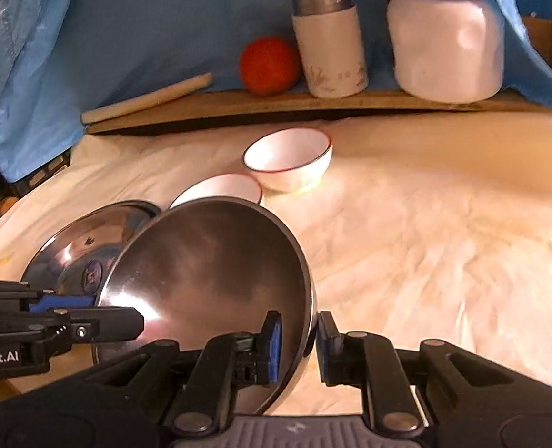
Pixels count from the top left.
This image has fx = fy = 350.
<question>What depth does the camera see point x=182, y=269 at?</question>
<answer>Around 179 mm</answer>
<question>Estimate the camera's range to point x=179, y=132.</question>
<answer>Around 503 mm</answer>
<question>how far apart point x=169, y=70 and point x=524, y=339</question>
<answer>Around 533 mm</answer>
<question>How much further from the lens than point x=524, y=339 is point x=449, y=272?</question>
<answer>Around 56 mm</answer>
<question>Tell me which of point x=169, y=70 and point x=327, y=93 sits nearer to the lens.</question>
<answer>Point x=327, y=93</answer>
<question>What depth does the camera see point x=96, y=280 at?</question>
<answer>Around 305 mm</answer>
<question>What is the direct line distance between point x=179, y=132 and point x=182, y=269?</question>
<answer>Around 374 mm</answer>
